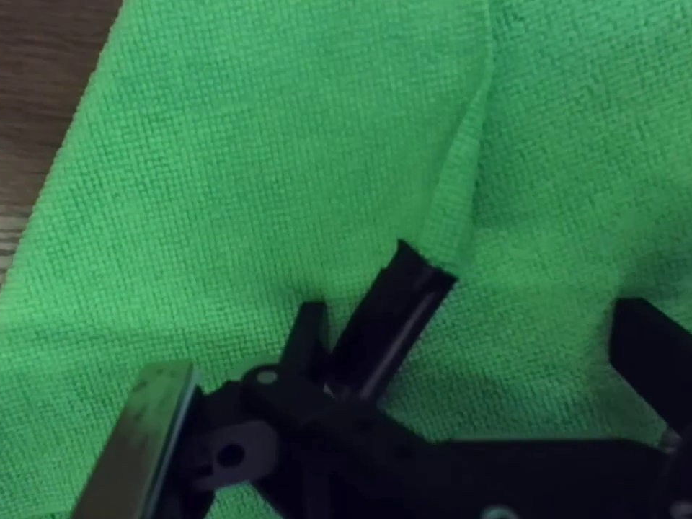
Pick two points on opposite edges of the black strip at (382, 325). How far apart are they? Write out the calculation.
True size ≈ 1.7 cm
Edges: (356, 309), (412, 345)
Apparent size = √((412 − 356)² + (345 − 309)²) = 67 px
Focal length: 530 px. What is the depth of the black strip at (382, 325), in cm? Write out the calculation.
Depth = focal length × true size ÷ apparent size = 530 × 1.7 ÷ 67 = 13.4 cm
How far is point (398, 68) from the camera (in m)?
0.146
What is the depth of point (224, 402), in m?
0.112
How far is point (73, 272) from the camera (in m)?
0.149
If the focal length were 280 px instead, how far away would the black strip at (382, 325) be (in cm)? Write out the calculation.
Depth = focal length × true size ÷ apparent size = 280 × 1.7 ÷ 67 = 7.1 cm
